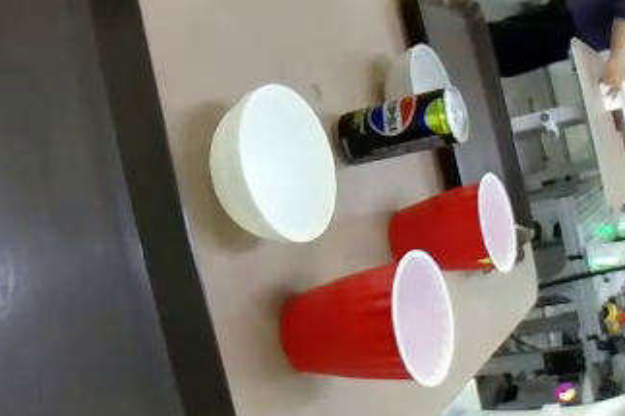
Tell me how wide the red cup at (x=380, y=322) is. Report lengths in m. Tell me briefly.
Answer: Close to 0.074 m.
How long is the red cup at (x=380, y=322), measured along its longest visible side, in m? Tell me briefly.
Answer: Around 0.130 m long.
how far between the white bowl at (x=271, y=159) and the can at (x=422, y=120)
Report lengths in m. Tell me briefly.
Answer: Best guess: 0.174 m.
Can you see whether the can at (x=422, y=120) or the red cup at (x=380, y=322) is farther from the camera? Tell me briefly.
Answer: The can is the more distant one.
